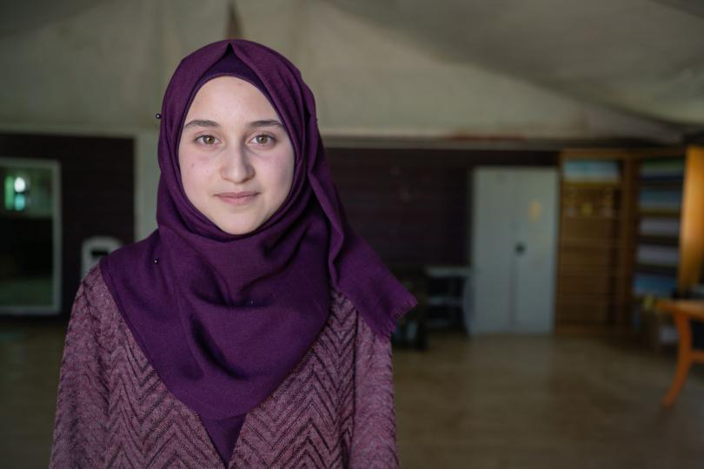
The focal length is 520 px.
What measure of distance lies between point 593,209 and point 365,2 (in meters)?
3.83

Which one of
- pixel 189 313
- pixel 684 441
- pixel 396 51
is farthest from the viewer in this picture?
pixel 396 51

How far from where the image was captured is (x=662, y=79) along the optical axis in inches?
171

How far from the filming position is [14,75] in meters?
5.44

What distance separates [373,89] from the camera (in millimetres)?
5910

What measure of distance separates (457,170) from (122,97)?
3989 mm

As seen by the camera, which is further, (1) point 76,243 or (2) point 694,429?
(1) point 76,243

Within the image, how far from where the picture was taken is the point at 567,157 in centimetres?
618

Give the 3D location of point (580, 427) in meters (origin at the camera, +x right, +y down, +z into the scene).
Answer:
(1.56, 1.33, 3.60)

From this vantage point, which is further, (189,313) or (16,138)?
(16,138)

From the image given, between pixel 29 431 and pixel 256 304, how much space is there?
321 centimetres

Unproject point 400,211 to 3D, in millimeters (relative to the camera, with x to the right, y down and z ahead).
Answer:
(615, -294, 6695)

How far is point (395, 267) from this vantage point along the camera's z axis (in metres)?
6.08

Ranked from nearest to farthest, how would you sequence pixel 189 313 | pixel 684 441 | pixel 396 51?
1. pixel 189 313
2. pixel 684 441
3. pixel 396 51

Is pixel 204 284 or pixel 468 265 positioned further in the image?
pixel 468 265

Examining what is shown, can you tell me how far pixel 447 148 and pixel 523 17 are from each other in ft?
9.43

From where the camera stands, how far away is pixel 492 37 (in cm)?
456

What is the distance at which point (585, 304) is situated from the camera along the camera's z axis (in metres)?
6.52

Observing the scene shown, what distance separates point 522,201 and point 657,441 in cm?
323

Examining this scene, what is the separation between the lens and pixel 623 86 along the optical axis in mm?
4895

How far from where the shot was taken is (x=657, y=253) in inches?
232

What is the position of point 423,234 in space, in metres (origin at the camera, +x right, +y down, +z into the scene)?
(0.92, -0.01, 6.72)

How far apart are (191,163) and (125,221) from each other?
606cm
